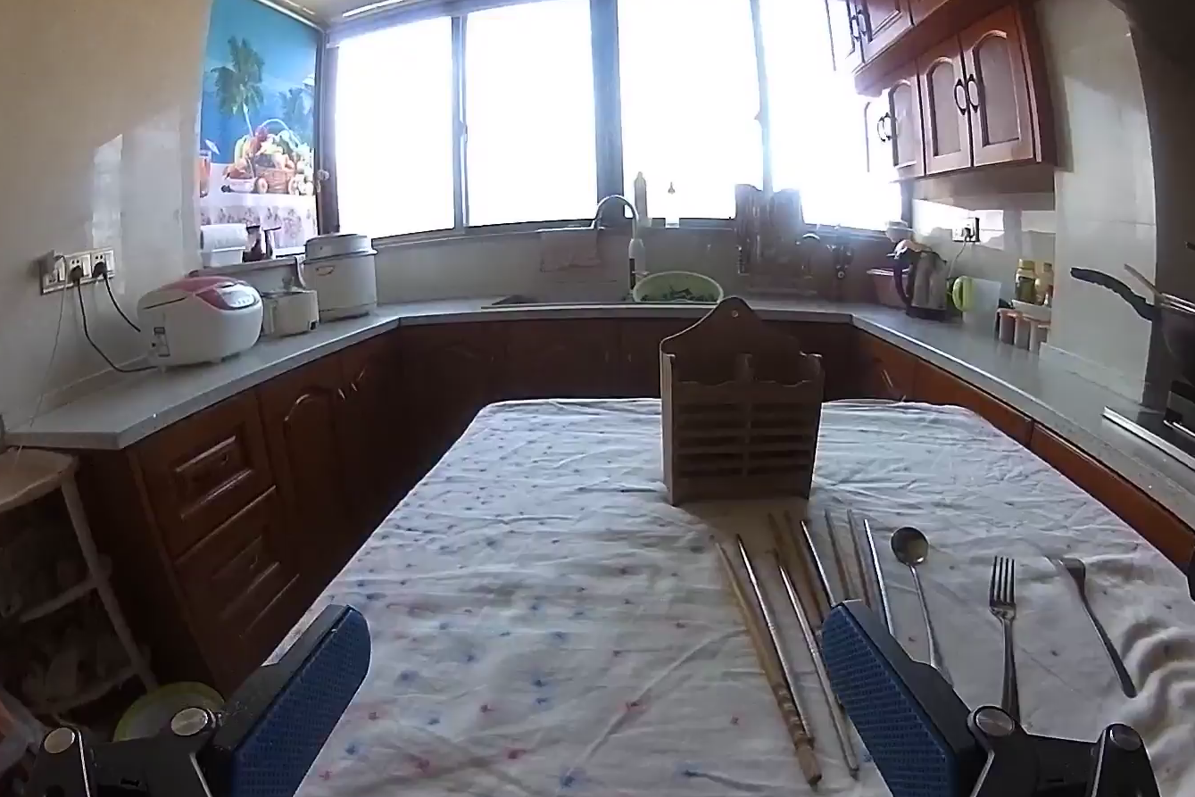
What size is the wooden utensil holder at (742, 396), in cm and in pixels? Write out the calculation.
Physical size ≈ 19.3 cm
Edge pixels: (739, 298), (745, 498)
Size in the image = √((745 - 739)² + (498 - 298)²) = 200 px
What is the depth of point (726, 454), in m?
0.493
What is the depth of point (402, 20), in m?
1.874
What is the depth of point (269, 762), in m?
0.063
